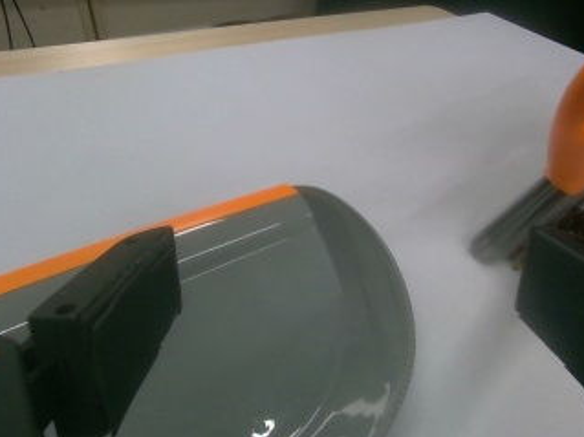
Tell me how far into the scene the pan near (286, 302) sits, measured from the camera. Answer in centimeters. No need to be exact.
I'd say 19 centimeters.
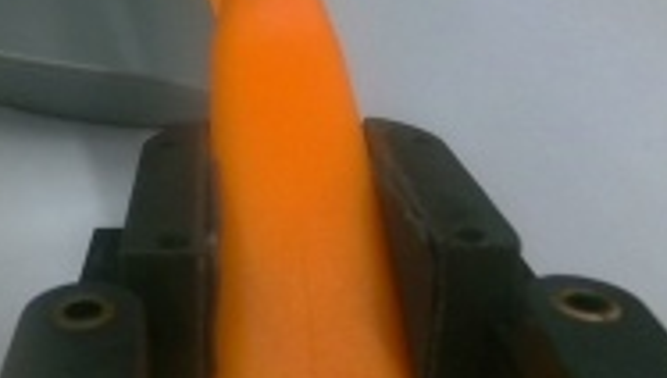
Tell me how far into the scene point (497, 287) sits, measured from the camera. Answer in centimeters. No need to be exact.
I'd say 8 centimeters.
